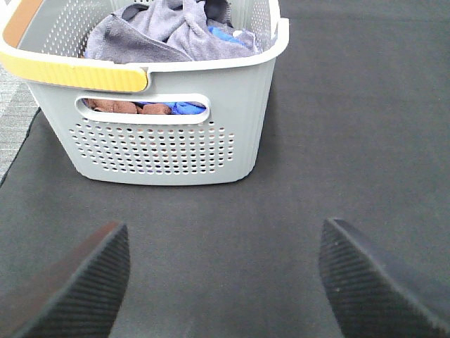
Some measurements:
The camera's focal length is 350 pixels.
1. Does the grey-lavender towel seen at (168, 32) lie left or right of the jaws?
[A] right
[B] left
[B]
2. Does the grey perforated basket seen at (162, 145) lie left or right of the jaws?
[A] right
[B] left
[B]
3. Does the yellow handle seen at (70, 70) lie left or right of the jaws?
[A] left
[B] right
[A]
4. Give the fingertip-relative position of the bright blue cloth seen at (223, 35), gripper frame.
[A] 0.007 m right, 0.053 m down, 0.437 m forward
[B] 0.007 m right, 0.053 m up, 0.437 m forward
[B]
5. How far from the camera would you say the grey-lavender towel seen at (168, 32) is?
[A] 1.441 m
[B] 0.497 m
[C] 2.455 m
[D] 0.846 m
[B]
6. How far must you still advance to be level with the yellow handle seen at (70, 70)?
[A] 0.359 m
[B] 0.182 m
[B]
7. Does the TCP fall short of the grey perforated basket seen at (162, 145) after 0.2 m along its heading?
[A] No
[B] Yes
[B]
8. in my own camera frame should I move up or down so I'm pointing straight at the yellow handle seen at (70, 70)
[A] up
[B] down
[A]
